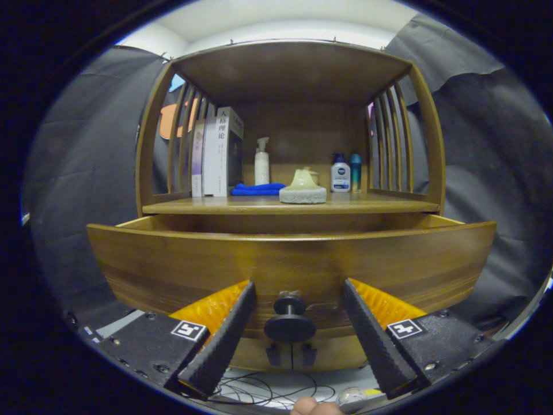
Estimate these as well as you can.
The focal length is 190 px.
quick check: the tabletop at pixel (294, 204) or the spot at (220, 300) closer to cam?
the spot at (220, 300)
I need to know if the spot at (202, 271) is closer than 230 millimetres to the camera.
yes
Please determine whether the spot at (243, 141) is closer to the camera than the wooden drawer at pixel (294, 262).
no
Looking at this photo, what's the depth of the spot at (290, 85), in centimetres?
42.2 centimetres
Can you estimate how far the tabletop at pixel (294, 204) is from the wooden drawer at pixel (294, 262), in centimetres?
13.2 centimetres
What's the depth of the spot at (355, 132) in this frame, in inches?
21.0 inches
